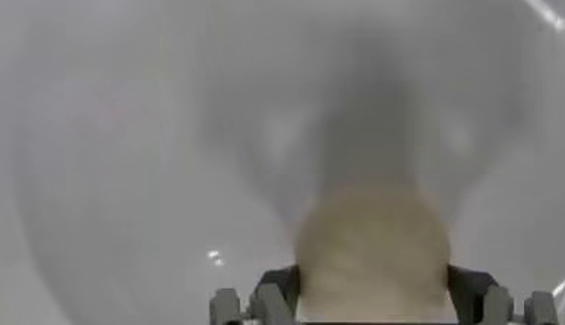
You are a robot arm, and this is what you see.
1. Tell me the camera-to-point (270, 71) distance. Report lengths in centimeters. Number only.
26.6
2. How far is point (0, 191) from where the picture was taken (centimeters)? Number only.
27.4
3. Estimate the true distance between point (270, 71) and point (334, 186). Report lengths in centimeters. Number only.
7.2
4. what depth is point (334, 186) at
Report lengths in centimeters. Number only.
26.7
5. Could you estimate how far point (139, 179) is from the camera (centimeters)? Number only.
26.7
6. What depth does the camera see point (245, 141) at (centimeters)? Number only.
26.8
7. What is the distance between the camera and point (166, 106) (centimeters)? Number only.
26.7
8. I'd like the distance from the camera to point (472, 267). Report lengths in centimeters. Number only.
26.6
